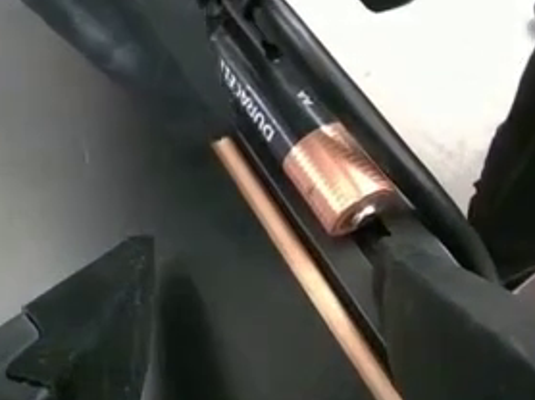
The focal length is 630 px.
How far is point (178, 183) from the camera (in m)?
0.147
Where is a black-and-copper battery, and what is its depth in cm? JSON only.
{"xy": [345, 187], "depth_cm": 10.8}
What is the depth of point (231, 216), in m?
0.141
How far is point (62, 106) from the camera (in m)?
0.161
